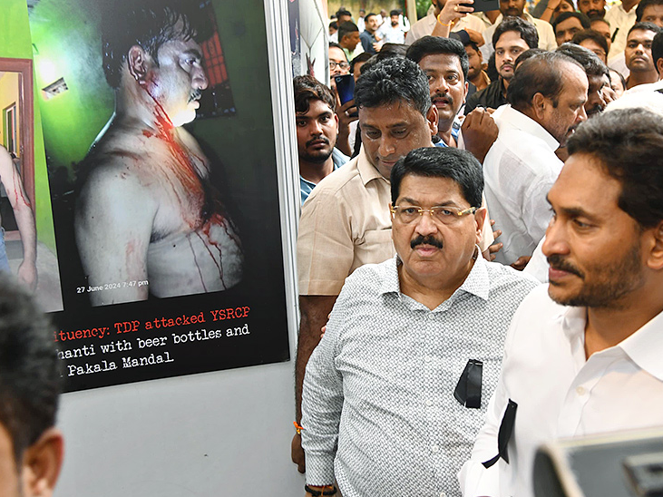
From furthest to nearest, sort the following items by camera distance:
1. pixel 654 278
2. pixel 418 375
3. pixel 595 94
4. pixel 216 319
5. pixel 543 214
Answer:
1. pixel 595 94
2. pixel 543 214
3. pixel 216 319
4. pixel 418 375
5. pixel 654 278

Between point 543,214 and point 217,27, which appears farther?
point 543,214

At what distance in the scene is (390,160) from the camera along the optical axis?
2.63m

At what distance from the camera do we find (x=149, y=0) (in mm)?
2222

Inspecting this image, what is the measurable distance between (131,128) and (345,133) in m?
2.32

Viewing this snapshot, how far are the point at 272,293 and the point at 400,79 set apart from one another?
0.81 m

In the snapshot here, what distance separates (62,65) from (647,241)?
5.16 ft

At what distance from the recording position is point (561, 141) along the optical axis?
3.36 meters

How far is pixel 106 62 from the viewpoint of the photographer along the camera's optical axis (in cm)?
222

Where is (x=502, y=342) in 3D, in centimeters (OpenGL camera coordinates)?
(43, -24, -205)

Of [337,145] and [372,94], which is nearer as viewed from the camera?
[372,94]

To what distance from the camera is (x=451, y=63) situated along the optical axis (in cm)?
364

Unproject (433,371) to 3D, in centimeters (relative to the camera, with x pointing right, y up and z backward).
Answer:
(25, -31, -205)

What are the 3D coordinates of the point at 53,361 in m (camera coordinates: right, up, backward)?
(-0.34, -0.14, -1.04)

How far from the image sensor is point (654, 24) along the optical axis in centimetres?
533

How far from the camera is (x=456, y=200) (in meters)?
2.15

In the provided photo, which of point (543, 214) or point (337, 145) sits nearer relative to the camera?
point (543, 214)

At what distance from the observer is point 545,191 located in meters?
2.94

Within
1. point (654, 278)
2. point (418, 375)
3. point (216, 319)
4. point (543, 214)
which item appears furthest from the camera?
point (543, 214)

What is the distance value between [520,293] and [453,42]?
1.88 meters

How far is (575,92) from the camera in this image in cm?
325

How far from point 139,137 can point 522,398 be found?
1.31 metres

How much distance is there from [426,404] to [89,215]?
1047mm
